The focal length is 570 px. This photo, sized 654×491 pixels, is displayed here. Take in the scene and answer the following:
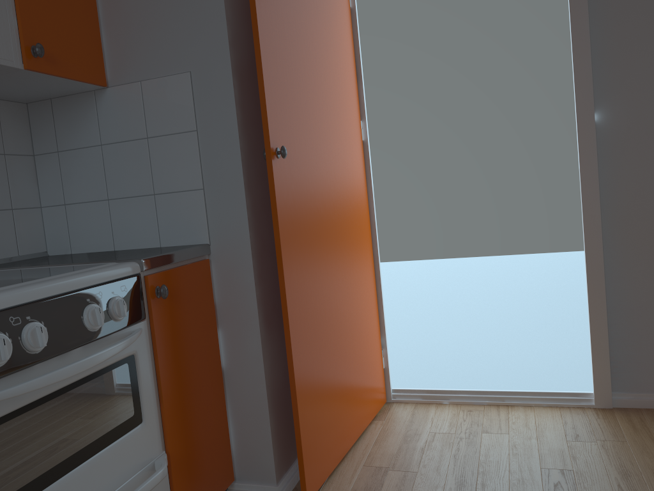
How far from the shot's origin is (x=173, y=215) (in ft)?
6.12

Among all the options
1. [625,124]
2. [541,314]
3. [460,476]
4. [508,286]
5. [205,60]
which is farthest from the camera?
[508,286]

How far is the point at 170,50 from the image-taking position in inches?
71.3

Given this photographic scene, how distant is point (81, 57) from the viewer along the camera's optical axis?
1.78 metres

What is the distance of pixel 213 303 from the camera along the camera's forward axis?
72.2 inches

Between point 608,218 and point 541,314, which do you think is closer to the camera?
point 608,218

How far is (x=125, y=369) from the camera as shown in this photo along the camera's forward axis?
1409 millimetres

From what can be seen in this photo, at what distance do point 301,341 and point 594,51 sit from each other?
1615 millimetres

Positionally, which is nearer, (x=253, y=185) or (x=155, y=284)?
(x=155, y=284)

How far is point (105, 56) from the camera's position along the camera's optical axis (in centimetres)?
189

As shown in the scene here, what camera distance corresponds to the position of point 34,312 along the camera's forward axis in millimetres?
1142

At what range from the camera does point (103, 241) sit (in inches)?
77.5

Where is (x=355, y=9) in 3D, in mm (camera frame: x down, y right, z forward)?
(-1008, 199, 2484)

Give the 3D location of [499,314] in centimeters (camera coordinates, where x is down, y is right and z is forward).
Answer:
(115, 288, 858)

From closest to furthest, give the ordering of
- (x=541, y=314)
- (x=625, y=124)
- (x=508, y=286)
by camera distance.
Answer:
1. (x=625, y=124)
2. (x=541, y=314)
3. (x=508, y=286)

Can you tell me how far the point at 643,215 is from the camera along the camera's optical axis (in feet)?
7.32

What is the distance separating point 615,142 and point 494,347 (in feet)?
16.8

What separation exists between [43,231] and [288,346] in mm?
1009

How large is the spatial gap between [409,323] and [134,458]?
7471 millimetres

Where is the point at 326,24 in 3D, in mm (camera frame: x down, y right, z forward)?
(-833, 64, 2199)

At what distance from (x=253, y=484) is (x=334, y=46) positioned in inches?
65.0

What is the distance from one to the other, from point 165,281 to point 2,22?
2.69 ft

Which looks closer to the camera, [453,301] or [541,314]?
[541,314]
